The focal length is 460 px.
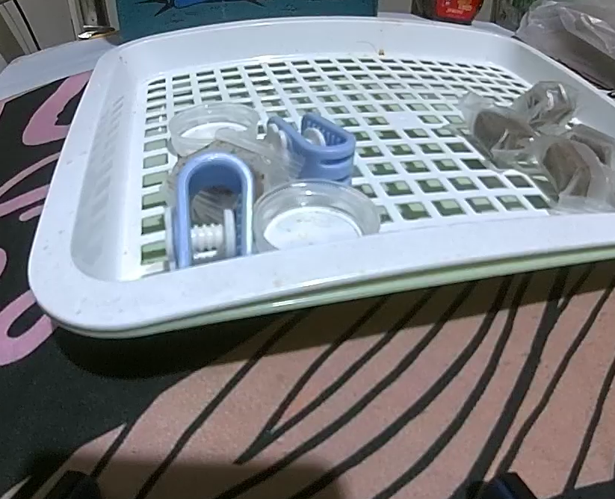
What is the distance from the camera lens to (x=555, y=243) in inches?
4.90

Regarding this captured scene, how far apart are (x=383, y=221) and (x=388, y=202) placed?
0.013m

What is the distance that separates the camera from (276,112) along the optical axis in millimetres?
238

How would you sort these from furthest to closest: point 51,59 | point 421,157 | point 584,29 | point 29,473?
1. point 51,59
2. point 584,29
3. point 421,157
4. point 29,473

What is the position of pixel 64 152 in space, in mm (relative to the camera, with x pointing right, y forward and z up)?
(-95, 164, 43)

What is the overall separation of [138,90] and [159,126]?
0.063 m

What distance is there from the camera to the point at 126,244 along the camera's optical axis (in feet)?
0.516

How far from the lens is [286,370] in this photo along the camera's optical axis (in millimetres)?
133

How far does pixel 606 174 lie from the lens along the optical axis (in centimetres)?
17.8

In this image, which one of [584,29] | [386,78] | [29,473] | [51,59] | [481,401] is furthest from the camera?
[51,59]

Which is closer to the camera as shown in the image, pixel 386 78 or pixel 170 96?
pixel 170 96

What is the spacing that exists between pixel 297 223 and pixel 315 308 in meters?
0.031

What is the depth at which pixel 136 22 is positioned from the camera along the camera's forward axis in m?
0.387

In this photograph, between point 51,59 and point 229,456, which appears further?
point 51,59

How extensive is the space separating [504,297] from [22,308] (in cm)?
18.1

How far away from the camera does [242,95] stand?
255 mm

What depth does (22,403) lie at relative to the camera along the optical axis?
0.393 feet

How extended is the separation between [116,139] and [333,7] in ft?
1.065

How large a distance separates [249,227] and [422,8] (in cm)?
52.1

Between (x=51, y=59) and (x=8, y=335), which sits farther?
(x=51, y=59)

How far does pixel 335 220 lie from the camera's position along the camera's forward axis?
0.163m

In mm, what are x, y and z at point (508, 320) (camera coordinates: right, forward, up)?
(72, 151, -23)

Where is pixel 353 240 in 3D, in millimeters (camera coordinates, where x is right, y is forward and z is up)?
(12, 120, 2)
